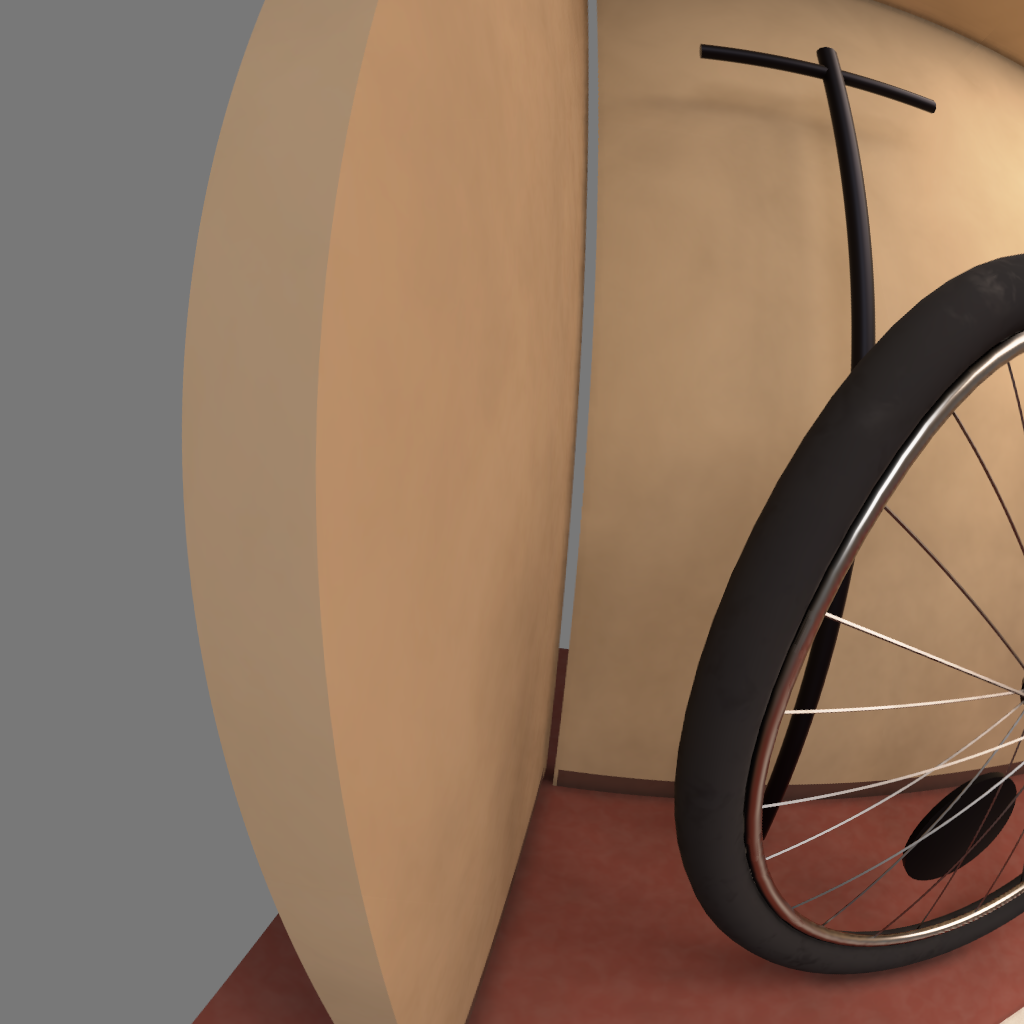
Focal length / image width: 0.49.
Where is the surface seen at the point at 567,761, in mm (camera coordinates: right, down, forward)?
(143, 645, 1181)

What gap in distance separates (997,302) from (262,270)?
0.635 metres

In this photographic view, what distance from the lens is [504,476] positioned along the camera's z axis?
0.440 metres

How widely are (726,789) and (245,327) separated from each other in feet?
1.943

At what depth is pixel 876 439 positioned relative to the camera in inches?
14.89

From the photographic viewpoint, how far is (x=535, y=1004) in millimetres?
564

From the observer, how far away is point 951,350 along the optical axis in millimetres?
342

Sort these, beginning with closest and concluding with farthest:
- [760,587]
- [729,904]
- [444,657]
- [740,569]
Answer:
[444,657]
[760,587]
[740,569]
[729,904]

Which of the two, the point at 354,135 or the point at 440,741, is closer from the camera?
the point at 354,135

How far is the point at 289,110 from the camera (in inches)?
5.47

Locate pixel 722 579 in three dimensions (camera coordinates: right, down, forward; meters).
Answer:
(0.461, 0.148, 1.026)

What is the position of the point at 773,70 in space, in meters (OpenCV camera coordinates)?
(0.646, -1.091, 0.772)

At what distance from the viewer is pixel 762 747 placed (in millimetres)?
471

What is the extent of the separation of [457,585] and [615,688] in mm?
915

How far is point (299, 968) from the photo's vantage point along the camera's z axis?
0.575 metres

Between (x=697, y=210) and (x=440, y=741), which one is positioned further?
(x=697, y=210)

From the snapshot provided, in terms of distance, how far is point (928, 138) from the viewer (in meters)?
0.702

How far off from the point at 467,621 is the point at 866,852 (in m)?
1.275

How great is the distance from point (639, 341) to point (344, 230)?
92.8 centimetres

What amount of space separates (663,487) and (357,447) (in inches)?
36.20

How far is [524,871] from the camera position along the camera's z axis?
0.898m

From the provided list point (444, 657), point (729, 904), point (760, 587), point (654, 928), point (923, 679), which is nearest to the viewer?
point (444, 657)

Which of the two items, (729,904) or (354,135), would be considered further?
(729,904)
